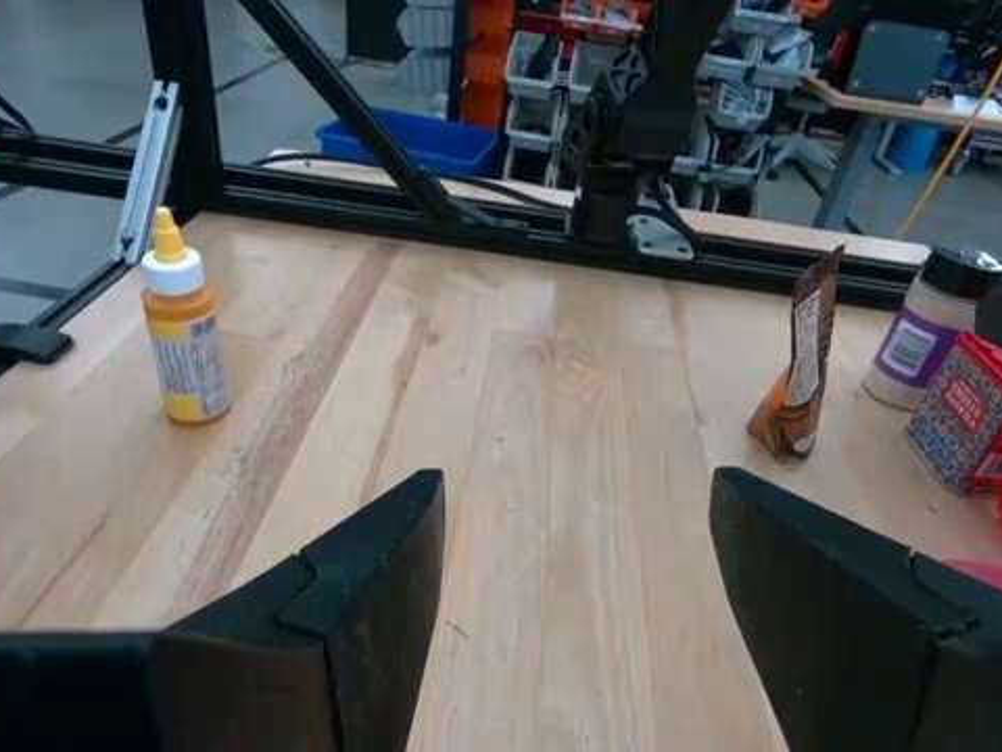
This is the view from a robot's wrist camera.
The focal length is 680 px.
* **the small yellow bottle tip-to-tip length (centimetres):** 11.7
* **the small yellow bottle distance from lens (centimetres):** 33.4
